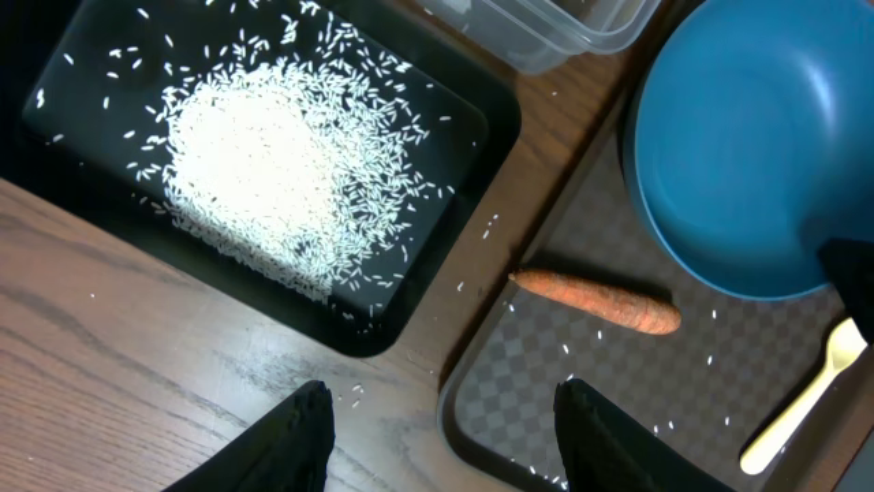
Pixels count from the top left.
From where this photo was taken, how far away is the carrot @ (626, 308)? Roughly is fine.

About 12 inches

Work out how far the gripper fingertips are from the black tray @ (89, 189). Roughly is fine.

About 11 inches

lateral delta fingertips to the carrot @ (626, 308)
Roughly is fine.

Right: 5 inches

